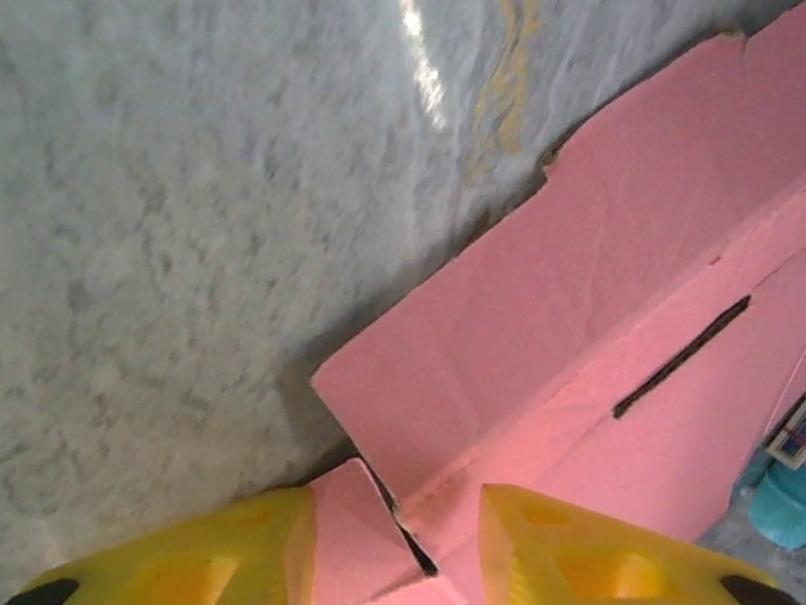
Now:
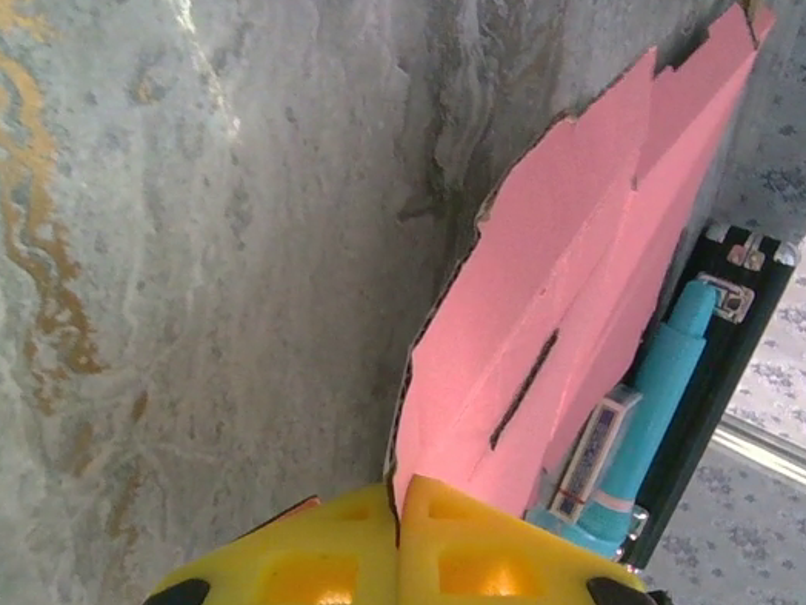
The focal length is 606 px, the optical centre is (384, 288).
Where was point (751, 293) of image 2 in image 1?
out of view
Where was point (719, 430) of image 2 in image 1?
out of view
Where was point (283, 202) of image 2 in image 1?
[699, 4]
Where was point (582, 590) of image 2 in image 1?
on the gripper
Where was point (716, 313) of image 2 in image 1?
out of view
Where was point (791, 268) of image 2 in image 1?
out of view
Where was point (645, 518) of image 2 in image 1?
out of view
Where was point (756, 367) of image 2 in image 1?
out of view
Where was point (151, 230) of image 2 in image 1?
out of view
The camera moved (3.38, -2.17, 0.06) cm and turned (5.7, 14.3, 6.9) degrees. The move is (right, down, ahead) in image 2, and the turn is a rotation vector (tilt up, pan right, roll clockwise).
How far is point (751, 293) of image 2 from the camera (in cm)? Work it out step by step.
Same point in image 1: out of view, so can't triangulate
Depth ~ 43.7 cm
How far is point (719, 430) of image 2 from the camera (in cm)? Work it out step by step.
Same point in image 1: out of view, so can't triangulate
Depth ~ 87.1 cm
